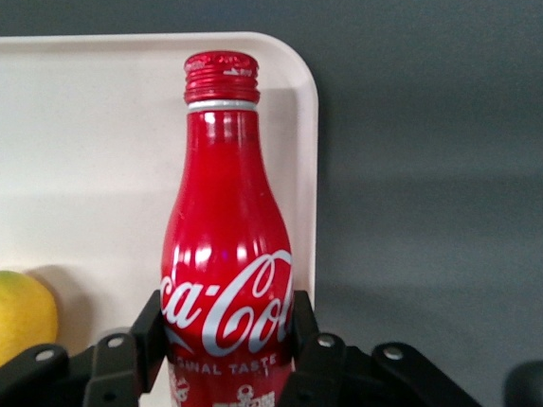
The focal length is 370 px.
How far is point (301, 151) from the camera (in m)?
0.187
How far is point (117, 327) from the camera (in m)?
0.197
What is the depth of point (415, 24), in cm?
18.4
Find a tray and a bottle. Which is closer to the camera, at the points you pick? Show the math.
Tray: at (64, 126), depth ≈ 19.5 cm
Bottle: at (226, 284), depth ≈ 11.1 cm
Depths: 11.1 < 19.5
Closer: bottle
